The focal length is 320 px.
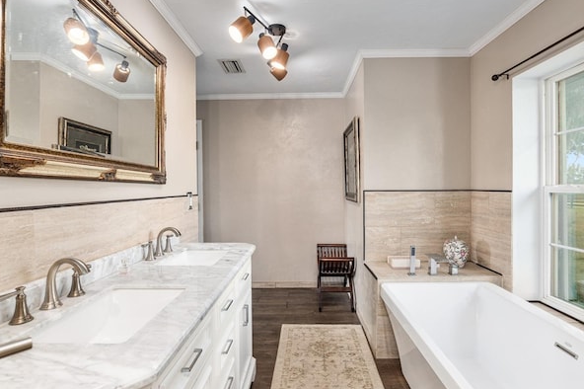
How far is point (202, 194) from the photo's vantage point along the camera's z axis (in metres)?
4.17

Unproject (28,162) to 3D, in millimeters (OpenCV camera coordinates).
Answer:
(-887, -108, 1098)

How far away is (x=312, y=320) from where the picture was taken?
319 centimetres

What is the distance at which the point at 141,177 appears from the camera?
1.85 metres

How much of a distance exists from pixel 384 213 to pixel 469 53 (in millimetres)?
1629

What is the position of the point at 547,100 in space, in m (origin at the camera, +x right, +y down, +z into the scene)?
(1.82, -0.67, 2.24)

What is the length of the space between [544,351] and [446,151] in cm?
170

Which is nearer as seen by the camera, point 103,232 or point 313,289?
point 103,232

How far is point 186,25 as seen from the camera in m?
2.38

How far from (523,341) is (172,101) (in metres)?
2.72

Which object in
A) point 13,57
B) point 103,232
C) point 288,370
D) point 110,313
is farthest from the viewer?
point 288,370

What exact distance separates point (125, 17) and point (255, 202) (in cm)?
268

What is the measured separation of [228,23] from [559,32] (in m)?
2.15

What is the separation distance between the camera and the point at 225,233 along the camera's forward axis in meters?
4.18

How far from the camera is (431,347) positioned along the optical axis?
149 cm

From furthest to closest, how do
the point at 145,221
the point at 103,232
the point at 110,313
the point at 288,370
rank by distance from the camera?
the point at 288,370
the point at 145,221
the point at 103,232
the point at 110,313

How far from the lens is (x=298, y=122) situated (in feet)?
13.6

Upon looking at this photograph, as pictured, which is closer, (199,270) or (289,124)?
(199,270)

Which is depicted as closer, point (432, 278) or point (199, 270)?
point (199, 270)

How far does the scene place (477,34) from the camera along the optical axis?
2.54 m

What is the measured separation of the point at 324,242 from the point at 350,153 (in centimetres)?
126

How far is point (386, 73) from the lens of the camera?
9.41ft

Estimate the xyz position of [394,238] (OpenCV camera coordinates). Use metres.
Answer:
(0.93, 0.40, 2.89)
